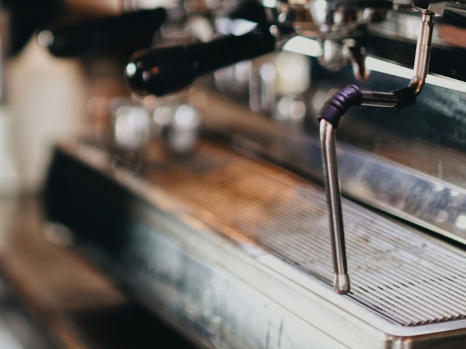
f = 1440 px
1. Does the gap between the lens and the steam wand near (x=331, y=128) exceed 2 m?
no
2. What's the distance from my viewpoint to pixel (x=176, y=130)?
1.61 m
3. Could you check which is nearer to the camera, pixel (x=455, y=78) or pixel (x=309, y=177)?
pixel (x=455, y=78)
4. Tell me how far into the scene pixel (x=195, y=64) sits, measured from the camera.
1.20 m
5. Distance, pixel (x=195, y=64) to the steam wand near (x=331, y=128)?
0.16 m
